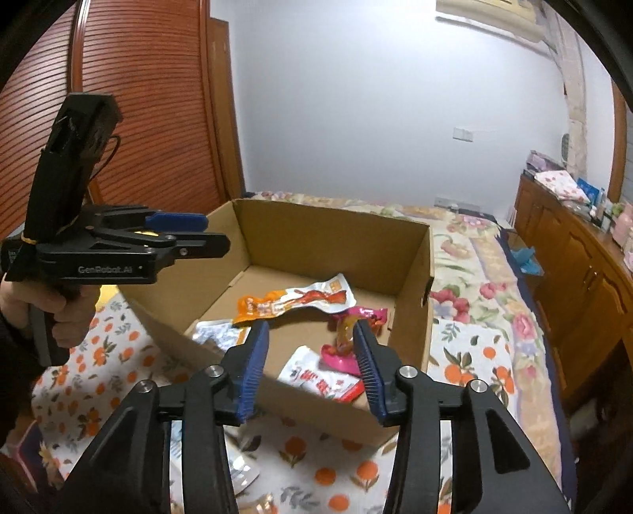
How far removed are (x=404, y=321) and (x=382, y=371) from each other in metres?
0.178

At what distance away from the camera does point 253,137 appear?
1998mm

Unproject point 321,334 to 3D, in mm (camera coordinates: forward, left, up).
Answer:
(300, -14, -92)

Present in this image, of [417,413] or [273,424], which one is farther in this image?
[273,424]

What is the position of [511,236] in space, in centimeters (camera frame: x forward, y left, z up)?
(140.6, -156.1, 20.0)

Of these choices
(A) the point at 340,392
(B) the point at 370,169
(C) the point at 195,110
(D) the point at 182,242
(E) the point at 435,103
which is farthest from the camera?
(B) the point at 370,169

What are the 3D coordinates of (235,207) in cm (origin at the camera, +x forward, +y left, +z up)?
(37.9, 12.3, 8.9)

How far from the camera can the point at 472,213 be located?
1683 millimetres

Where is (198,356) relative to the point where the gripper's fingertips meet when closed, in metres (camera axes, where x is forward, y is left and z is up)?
(0.048, 0.095, -0.042)

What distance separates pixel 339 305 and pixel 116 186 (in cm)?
86.9

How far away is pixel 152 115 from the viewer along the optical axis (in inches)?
27.08

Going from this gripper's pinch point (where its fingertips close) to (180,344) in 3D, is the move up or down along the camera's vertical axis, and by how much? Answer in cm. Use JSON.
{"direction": "down", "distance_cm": 3.7}

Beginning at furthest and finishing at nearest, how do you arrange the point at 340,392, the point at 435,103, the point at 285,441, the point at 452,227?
the point at 435,103 > the point at 452,227 > the point at 340,392 > the point at 285,441

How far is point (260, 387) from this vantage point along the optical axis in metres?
0.155

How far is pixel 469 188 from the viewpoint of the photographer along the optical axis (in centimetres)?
162.4

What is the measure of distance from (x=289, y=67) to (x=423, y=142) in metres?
1.235

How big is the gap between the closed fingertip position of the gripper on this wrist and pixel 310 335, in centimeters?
17.9

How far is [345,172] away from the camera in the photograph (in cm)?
194.0

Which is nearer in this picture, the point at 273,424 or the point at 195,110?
the point at 273,424

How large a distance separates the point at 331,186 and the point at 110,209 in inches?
79.99

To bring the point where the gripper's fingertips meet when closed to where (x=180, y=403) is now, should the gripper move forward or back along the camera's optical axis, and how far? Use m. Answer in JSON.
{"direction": "back", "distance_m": 0.068}

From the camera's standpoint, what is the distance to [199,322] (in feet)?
1.002

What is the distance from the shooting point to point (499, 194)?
1532mm

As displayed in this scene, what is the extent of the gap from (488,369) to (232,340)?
0.328 meters

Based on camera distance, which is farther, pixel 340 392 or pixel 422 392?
pixel 340 392

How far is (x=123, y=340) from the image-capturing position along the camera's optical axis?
0.286 meters

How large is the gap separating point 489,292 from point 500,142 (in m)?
1.477
